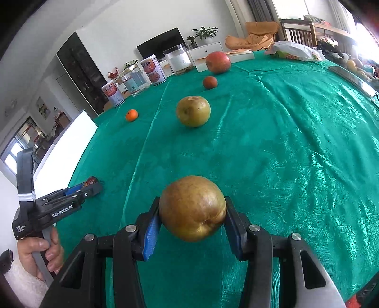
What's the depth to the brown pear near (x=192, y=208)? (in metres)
0.08 meters
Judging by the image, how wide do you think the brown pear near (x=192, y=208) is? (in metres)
0.04 meters
